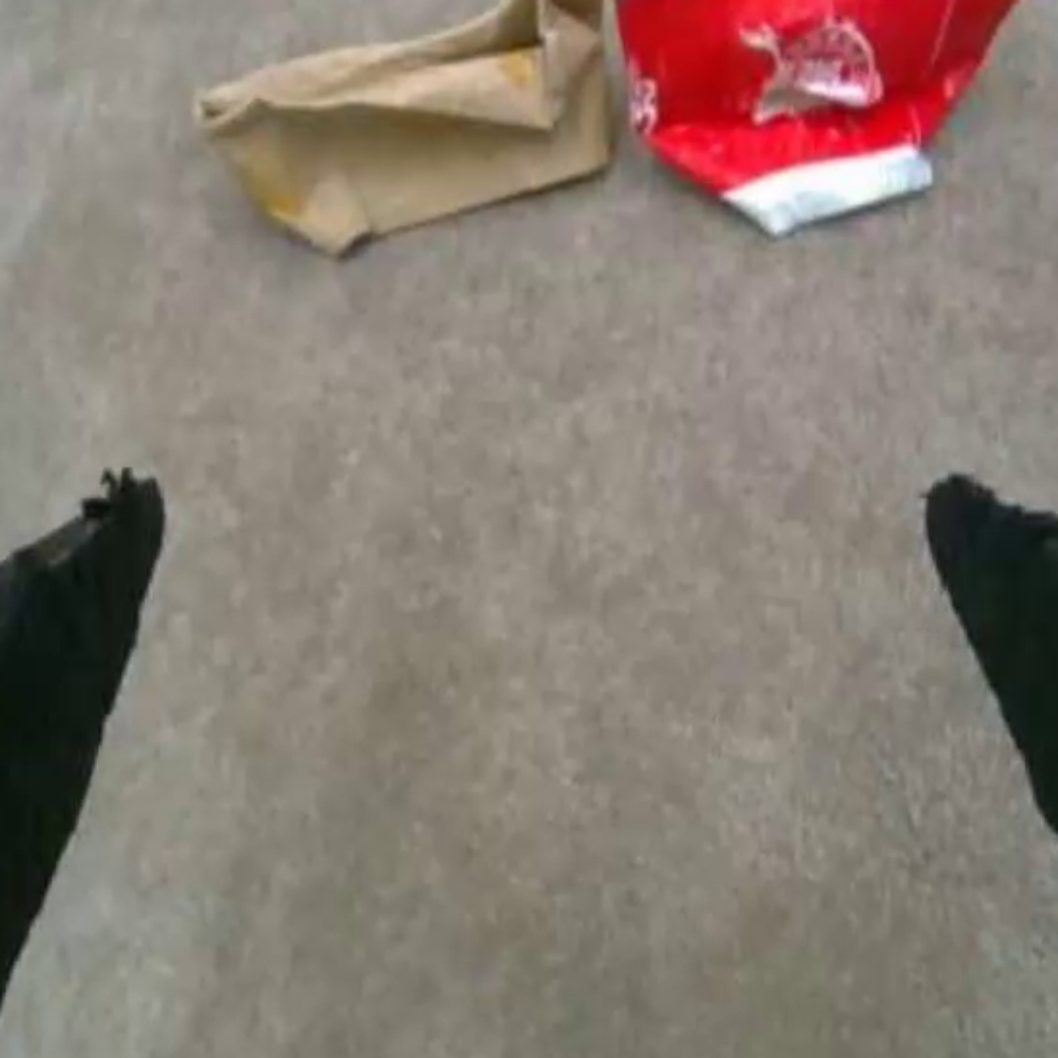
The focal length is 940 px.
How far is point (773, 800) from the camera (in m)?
0.293
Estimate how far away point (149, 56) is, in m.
0.546
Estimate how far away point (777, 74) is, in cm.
37.2
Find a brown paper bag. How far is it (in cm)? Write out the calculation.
Pixel: (350, 143)
Edges: (255, 199), (601, 41)
Apparent span = √((601 − 255)² + (199 − 41)²) = 380 px
True span ≈ 16.4 cm
Depth = focal length × true span ÷ apparent span = 940 × 16.4 ÷ 380 = 40.6 cm
